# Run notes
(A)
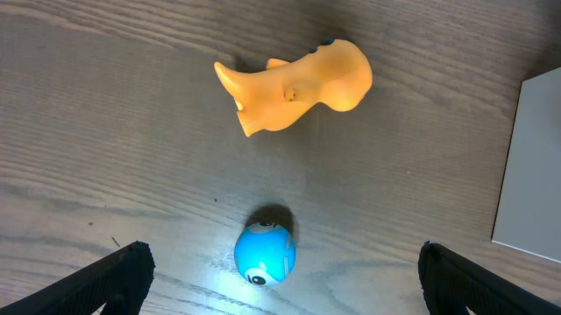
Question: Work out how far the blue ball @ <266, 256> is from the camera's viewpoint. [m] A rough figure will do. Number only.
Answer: 0.25

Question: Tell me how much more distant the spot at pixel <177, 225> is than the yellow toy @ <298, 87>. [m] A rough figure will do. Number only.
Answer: 0.07

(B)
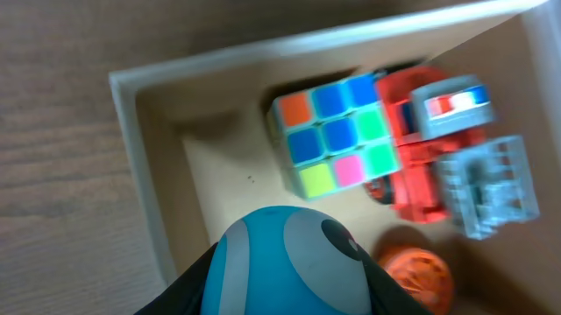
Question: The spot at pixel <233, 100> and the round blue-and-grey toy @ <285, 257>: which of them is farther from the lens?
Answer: spot at pixel <233, 100>

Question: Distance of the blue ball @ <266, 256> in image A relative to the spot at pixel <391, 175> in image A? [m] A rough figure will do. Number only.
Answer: 0.16

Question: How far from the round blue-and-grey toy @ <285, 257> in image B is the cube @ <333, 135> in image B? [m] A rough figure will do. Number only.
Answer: 0.09

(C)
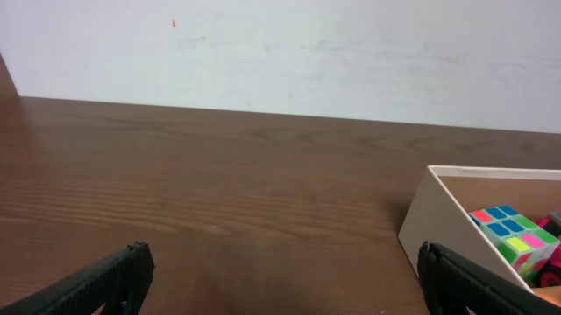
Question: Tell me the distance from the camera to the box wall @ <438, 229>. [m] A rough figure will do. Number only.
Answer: 0.25

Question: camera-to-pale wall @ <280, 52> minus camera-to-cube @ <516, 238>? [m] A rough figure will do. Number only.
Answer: 0.28

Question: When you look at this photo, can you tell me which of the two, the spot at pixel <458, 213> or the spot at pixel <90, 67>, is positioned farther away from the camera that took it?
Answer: spot at pixel <90, 67>

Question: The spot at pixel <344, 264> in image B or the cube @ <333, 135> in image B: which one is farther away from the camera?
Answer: cube @ <333, 135> in image B

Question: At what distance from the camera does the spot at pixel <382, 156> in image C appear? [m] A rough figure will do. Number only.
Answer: 0.49

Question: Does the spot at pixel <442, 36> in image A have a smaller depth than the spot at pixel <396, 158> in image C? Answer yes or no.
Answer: Yes

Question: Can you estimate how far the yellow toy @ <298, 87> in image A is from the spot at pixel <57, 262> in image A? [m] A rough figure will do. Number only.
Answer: 0.31

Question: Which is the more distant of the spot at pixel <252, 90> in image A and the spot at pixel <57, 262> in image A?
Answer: spot at pixel <57, 262> in image A

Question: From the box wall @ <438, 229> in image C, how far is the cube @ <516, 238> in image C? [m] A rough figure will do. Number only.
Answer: 0.08

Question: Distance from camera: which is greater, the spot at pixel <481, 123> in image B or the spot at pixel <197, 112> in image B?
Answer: spot at pixel <197, 112> in image B

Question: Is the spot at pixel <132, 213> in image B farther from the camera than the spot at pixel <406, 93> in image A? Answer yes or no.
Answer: No

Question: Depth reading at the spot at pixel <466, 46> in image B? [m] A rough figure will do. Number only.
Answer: 0.16

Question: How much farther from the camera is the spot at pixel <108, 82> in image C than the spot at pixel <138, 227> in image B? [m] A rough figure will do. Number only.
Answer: 0.39

